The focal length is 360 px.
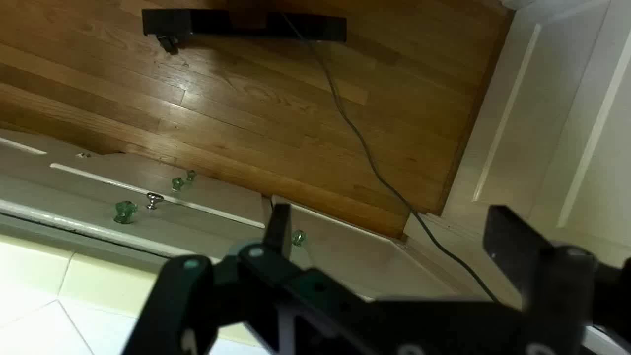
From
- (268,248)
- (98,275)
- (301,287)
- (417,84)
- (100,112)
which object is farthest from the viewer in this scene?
(417,84)

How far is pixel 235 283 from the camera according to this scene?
0.112m

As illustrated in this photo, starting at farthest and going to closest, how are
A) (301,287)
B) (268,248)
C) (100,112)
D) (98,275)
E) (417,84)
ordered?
(417,84), (100,112), (98,275), (268,248), (301,287)

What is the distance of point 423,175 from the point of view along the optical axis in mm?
1052

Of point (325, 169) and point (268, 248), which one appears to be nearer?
point (268, 248)

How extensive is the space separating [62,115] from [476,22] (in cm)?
110.2

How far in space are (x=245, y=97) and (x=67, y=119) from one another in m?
0.431

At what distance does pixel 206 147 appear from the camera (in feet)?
3.097

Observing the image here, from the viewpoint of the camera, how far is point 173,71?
901 mm

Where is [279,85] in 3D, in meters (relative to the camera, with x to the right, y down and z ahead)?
(-0.101, -0.247, 0.947)

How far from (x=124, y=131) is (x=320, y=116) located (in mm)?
499

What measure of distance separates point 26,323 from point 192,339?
38.0 centimetres

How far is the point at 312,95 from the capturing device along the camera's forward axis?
96.7cm

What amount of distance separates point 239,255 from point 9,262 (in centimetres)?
34.2

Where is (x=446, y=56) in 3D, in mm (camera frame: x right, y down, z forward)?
(358, -341, 1006)

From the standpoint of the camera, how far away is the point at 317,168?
3.298 ft

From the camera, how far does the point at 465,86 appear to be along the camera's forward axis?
40.44 inches

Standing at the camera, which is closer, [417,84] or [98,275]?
[98,275]

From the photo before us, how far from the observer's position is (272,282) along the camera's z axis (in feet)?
0.318

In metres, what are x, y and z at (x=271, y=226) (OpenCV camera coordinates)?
(-0.017, 0.018, 0.136)

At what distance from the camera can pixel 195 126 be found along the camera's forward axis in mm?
932

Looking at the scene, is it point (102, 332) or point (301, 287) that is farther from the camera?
point (102, 332)

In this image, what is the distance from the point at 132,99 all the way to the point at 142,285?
68.4 cm
